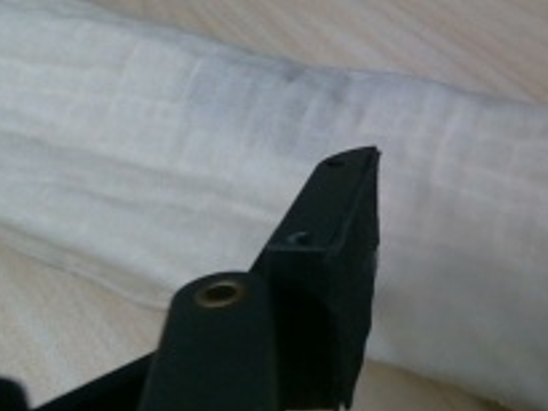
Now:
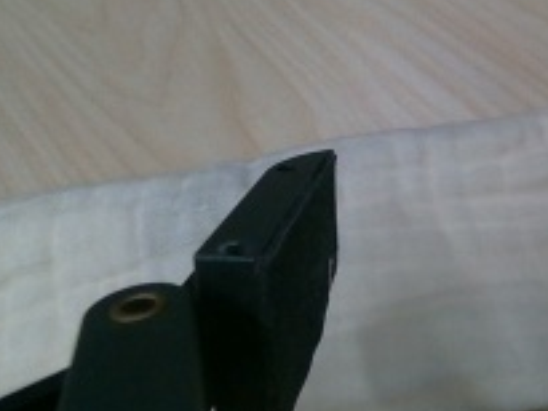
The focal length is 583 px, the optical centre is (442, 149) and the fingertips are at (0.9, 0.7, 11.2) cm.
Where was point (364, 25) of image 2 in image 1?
[326, 10]
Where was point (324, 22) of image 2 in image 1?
[286, 9]
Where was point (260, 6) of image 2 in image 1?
out of view
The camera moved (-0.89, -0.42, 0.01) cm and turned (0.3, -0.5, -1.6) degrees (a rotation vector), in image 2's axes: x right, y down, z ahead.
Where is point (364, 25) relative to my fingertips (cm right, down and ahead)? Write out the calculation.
In image 1: (326, 10)
Lens distortion: small
Without the rotation = (326, 10) rotated by (-0.3, 0.5, 1.6) degrees = (335, 10)
Parallax in x = 335 - 364 = -29 px
Pixels from centre = 335 - 442 = -107 px
Depth = (focal length * move right - pixels from centre * move ahead) / parallax = (583 * (-0.89) - (-107) * 0.01) / (-29) = (-518.87 - (-1.07)) / (-29) = -517.8 / (-29) = 17.9 cm
Right of the camera = (x - centre x) * depth / focal length = (364 - 442) * 17.9 / 583 = -2.4 cm
Down from the camera = (y - centre y) * depth / focal length = (25 - 149) * 17.9 / 583 = -3.8 cm
Offset = (right, down, depth) - fingertips = (-2.4, -3.8, 17.9) - (0.9, 0.7, 11.2) = (-3.3, -4.5, 6.7) cm
Between the fingers? no
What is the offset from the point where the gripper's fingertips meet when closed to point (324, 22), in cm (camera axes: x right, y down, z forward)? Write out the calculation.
In image 1: (286, 9)
Lens distortion: small
Without the rotation = (286, 9) rotated by (-0.3, 0.5, 1.6) degrees = (296, 8)
Parallax in x = 296 - 324 = -28 px
Pixels from centre = 296 - 442 = -146 px
Depth = (focal length * move right - pixels from centre * move ahead) / parallax = (583 * (-0.89) - (-146) * 0.01) / (-28) = (-518.87 - (-1.46)) / (-28) = -517.41 / (-28) = 18.5 cm
Right of the camera = (x - centre x) * depth / focal length = (324 - 442) * 18.5 / 583 = -3.7 cm
Down from the camera = (y - centre y) * depth / focal length = (22 - 149) * 18.5 / 583 = -4.0 cm
Offset = (right, down, depth) - fingertips = (-3.7, -4.0, 18.5) - (0.9, 0.7, 11.2) = (-4.6, -4.7, 7.3) cm
Between the fingers? no
